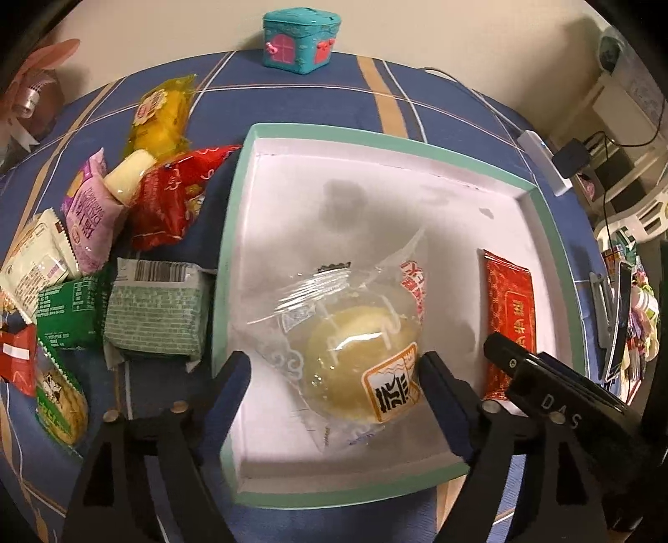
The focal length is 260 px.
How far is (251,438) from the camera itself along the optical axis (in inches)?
4.72

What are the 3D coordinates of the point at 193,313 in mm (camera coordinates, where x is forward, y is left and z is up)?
(117, 71, -14)

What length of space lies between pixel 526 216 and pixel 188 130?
362 mm

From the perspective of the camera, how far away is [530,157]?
0.286m

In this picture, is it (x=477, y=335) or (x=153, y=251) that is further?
(x=477, y=335)

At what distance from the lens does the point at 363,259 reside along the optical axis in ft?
0.543

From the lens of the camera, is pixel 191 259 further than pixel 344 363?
Yes

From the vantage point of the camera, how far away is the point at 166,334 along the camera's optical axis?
0.354ft

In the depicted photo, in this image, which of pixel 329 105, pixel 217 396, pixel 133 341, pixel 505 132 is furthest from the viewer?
pixel 505 132

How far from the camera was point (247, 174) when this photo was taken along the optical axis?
0.500 ft

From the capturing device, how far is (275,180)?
0.173 meters

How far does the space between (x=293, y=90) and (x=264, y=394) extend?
0.935 feet

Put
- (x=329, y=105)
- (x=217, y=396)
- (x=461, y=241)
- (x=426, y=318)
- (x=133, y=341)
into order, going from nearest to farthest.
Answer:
(x=217, y=396) → (x=133, y=341) → (x=426, y=318) → (x=461, y=241) → (x=329, y=105)

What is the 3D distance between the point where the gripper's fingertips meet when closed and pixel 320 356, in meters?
0.027

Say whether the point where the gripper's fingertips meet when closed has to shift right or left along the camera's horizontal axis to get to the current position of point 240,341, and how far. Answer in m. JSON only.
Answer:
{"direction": "left", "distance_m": 0.050}

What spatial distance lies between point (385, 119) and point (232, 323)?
238 mm

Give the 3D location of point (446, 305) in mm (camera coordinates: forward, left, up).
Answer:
(166, -80, -13)

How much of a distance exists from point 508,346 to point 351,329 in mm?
106

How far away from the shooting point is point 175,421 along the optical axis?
0.061 meters

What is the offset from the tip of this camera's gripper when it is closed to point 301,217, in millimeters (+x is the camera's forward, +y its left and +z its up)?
(37, 20, 80)

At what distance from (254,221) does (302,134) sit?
0.246ft

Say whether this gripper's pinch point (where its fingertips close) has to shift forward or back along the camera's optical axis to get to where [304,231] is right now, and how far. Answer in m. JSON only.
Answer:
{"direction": "forward", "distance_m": 0.033}

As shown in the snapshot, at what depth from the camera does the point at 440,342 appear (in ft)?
0.515

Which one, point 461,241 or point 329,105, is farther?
point 329,105

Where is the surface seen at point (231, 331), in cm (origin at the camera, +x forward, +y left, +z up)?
(12.1, 5.1, -2.3)

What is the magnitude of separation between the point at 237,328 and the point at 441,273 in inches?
5.51

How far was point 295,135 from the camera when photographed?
0.164 metres
